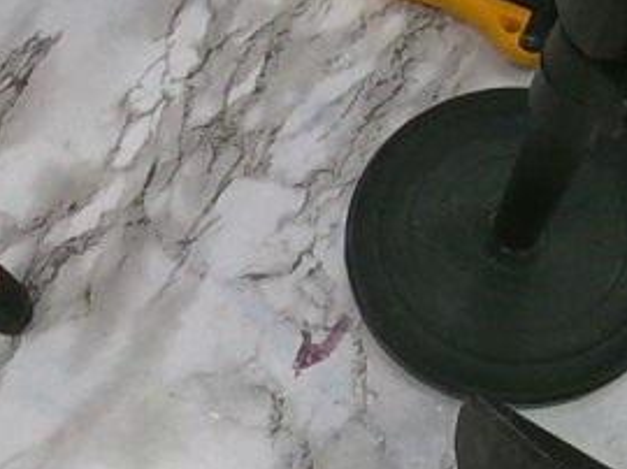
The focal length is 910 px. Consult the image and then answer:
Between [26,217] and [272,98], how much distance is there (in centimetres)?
10.6

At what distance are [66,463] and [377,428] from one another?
0.365 ft

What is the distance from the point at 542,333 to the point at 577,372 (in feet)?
0.055

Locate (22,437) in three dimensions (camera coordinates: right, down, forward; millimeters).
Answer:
(-106, 74, 319)

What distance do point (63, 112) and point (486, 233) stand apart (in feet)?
0.565

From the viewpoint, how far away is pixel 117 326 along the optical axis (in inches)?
13.05

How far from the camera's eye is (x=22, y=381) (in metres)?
0.326

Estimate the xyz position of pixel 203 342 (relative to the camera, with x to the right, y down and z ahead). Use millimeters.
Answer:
(-40, 39, 327)

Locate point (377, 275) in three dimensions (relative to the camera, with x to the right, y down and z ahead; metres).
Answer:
(0.021, 0.014, 0.319)

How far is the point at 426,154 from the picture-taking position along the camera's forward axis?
1.095ft

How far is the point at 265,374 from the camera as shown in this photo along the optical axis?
322 mm

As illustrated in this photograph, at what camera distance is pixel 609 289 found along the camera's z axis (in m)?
0.309

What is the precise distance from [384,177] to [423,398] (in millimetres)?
79

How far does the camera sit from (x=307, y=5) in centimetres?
37.2

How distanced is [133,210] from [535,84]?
17.9cm

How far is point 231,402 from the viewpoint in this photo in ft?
1.048

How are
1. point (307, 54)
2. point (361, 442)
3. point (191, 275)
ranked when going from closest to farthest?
1. point (361, 442)
2. point (191, 275)
3. point (307, 54)

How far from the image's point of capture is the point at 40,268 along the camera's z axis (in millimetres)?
341

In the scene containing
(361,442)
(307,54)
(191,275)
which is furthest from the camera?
(307,54)

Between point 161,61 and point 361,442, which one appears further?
point 161,61

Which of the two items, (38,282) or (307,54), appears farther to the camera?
(307,54)

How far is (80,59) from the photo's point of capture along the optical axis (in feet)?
1.216
